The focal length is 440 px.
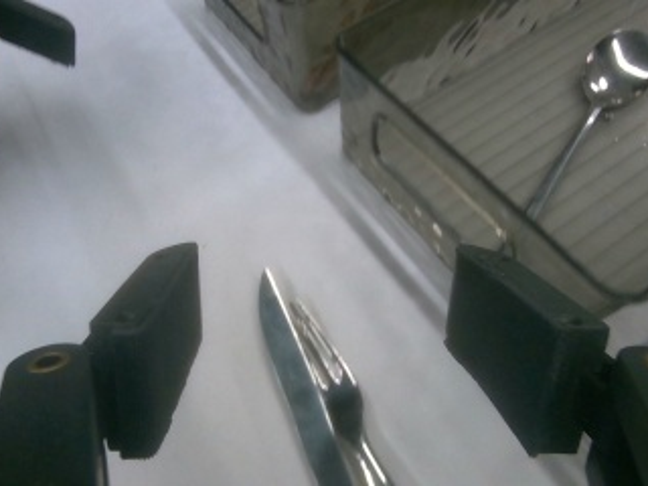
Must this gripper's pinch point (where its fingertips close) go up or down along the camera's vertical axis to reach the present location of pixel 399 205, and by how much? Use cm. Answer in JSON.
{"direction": "up", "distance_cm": 2.6}

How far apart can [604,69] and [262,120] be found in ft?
0.636

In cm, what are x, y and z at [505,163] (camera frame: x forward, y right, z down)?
(25.1, 9.9, -4.4)

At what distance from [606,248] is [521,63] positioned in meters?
0.129

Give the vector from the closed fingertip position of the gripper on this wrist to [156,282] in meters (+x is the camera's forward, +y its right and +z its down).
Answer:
(-0.034, -0.030, 0.001)

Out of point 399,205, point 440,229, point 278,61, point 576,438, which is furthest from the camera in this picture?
point 278,61

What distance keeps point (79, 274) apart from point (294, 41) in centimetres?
17.2

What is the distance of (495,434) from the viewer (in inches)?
7.56

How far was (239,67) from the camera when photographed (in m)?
0.299

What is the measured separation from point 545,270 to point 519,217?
21 millimetres

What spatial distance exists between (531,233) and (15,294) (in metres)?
0.255

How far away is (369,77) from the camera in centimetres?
18.5

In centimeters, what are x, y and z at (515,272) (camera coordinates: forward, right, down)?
(8.7, 3.6, 0.6)

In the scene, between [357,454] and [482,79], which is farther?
[482,79]

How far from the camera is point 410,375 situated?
0.670ft

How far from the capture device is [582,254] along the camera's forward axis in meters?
0.225

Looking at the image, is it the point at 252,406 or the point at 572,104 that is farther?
the point at 572,104

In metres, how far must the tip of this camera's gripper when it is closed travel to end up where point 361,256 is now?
0.121

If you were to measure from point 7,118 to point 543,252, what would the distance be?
338mm

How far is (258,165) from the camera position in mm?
262

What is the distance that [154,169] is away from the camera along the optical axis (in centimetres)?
26.4

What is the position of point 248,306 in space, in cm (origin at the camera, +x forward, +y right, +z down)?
(22.2, -3.9, 3.2)

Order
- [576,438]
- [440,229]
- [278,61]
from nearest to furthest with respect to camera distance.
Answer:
[576,438], [440,229], [278,61]

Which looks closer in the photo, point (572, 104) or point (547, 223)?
point (547, 223)

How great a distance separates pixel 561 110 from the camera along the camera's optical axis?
10.43 inches

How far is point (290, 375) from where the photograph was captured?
19.2cm

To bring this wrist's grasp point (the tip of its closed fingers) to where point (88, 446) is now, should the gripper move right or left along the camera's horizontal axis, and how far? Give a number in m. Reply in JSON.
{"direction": "left", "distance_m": 0.026}
